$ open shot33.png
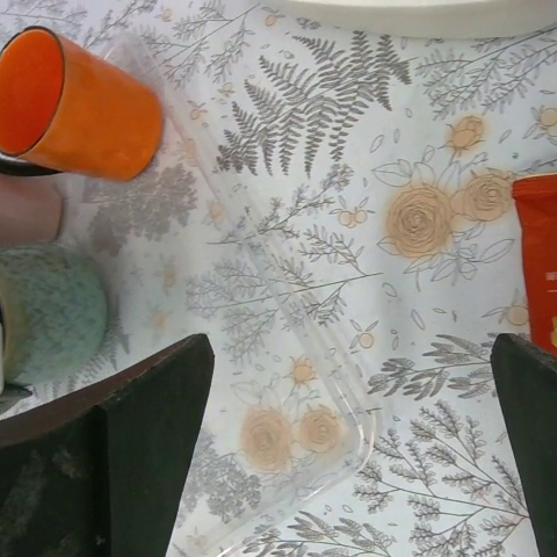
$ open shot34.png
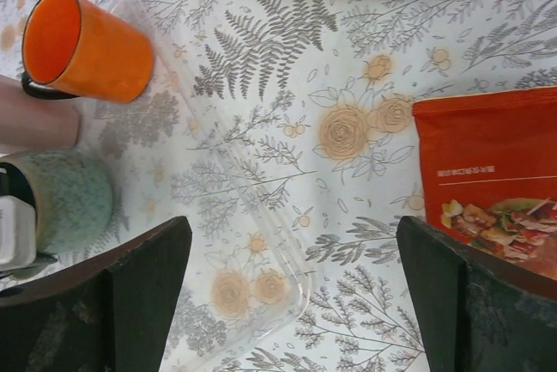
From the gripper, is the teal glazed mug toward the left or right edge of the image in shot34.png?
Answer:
left
